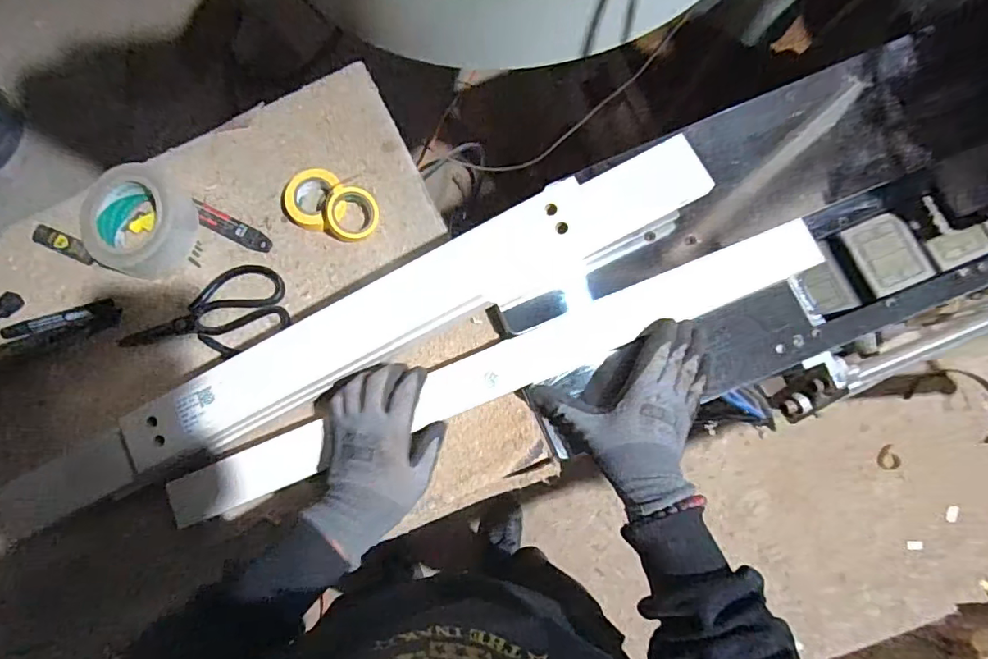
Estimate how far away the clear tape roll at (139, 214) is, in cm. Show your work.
Edge pixels: (79, 222), (199, 222)
True size ≈ 13.2 cm
Apparent size = 199 - 79 = 120 px
Focal length ≈ 520 px
Distance from the camera = focal length * true size / apparent size = 520 * 13.2 / 120 = 57.2 cm
